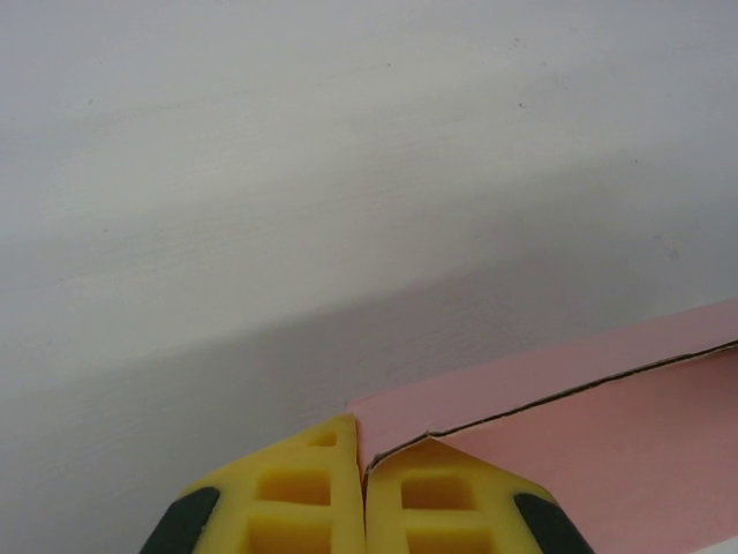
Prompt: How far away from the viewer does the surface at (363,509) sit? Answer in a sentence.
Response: That's 6.2 centimeters.

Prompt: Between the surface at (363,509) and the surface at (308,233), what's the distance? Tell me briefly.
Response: About 19.1 centimeters apart.

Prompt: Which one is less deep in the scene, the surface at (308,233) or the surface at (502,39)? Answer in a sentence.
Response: It's the surface at (308,233).

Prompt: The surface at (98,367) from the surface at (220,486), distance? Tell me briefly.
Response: Roughly 16.3 centimeters in a straight line.

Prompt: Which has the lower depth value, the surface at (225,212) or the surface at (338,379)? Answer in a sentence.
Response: The surface at (338,379) sits closer.

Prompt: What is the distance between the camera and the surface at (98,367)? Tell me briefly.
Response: Around 19.7 centimeters.

